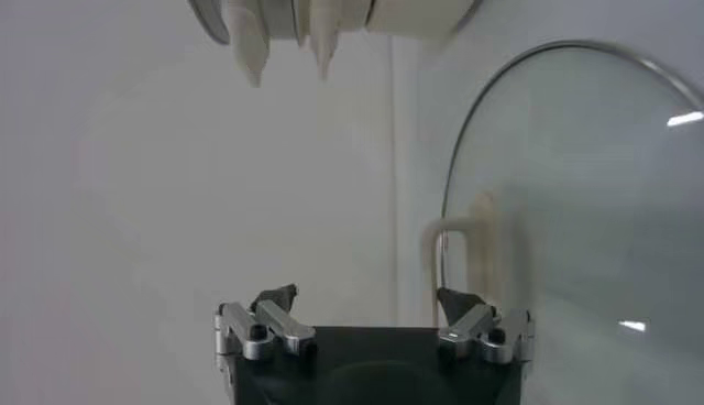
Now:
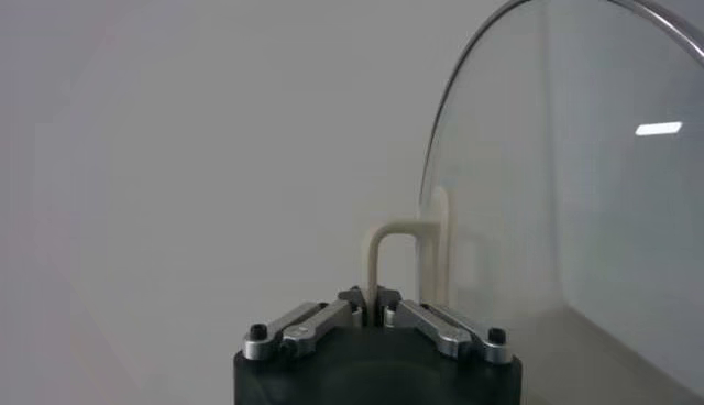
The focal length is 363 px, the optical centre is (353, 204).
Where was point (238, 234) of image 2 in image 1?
[99, 263]
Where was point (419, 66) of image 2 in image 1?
[283, 121]
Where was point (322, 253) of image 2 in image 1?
[183, 285]
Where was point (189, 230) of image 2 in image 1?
[47, 256]
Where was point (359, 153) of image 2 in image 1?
[224, 194]
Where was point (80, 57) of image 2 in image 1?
out of view
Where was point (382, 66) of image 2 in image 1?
[250, 118]
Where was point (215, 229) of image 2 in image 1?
[75, 256]
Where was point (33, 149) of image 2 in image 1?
out of view
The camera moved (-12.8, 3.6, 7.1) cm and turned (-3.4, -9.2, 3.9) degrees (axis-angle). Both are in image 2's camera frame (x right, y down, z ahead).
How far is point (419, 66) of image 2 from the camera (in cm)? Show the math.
Same point in image 1: (283, 121)
Lens distortion: small
Corrected for the turn = (283, 121) rotated by (3.4, 9.2, -3.9) degrees = (335, 103)
Parallax in x = 335 − 419 = -84 px
Pixels from centre = 335 − 353 = -18 px
Depth = (focal length × move right − pixels from centre × move ahead) / parallax = (363 × (-12.8) − (-18) × 7.1) / (-84) = (-4646.4 − (-127.8)) / (-84) = -4518.6 / (-84) = 53.8 cm
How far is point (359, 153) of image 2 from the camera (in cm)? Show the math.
Same point in image 1: (224, 194)
Lens distortion: small
Corrected for the turn = (224, 194) rotated by (3.4, 9.2, -3.9) degrees = (285, 180)
Parallax in x = 285 − 359 = -74 px
Pixels from centre = 285 − 353 = -68 px
Depth = (focal length × move right − pixels from centre × move ahead) / parallax = (363 × (-12.8) − (-68) × 7.1) / (-74) = (-4646.4 − (-482.8)) / (-74) = -4163.6 / (-74) = 56.3 cm
